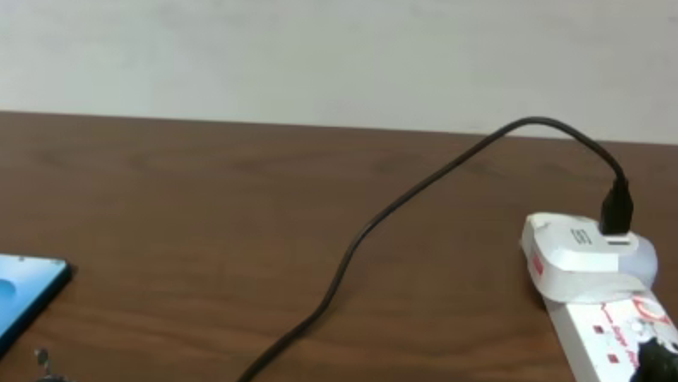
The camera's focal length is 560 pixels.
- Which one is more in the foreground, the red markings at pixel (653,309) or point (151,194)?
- The red markings at pixel (653,309).
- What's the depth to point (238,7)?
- 561 millimeters.
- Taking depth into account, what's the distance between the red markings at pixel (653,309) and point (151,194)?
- 385 millimeters.
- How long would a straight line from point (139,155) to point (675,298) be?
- 469 millimeters.
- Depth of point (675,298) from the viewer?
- 375 millimeters.
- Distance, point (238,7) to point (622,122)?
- 414 millimeters.
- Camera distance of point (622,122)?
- 586 millimeters.
